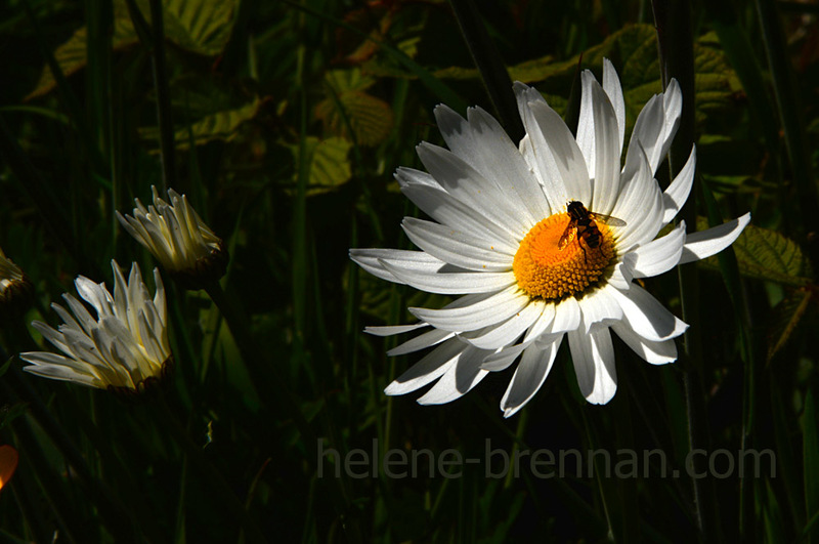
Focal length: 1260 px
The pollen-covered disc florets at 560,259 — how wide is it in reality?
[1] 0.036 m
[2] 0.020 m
2
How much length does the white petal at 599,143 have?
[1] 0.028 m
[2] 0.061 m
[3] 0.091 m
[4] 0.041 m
1
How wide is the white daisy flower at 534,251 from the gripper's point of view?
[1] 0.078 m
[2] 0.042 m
1
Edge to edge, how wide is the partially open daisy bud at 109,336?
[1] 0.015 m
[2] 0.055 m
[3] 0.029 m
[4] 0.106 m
3
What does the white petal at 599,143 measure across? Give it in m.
0.008 m
